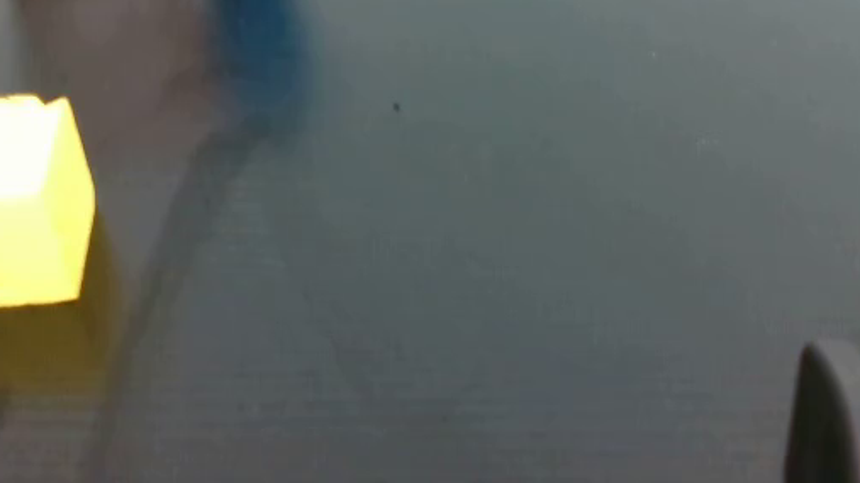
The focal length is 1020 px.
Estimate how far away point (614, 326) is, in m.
0.259
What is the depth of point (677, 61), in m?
0.342
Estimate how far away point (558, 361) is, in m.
0.250
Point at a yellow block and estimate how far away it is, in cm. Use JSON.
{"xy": [7, 177], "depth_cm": 23.0}
